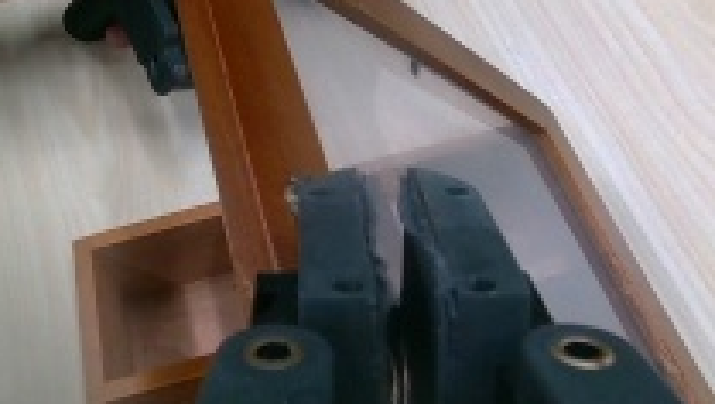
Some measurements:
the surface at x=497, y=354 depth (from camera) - 0.08 meters
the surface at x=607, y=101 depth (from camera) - 0.39 meters
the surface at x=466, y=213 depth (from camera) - 0.09 meters
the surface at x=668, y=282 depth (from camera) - 0.33 meters
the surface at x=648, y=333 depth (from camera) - 0.28 meters
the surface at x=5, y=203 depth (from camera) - 0.36 meters
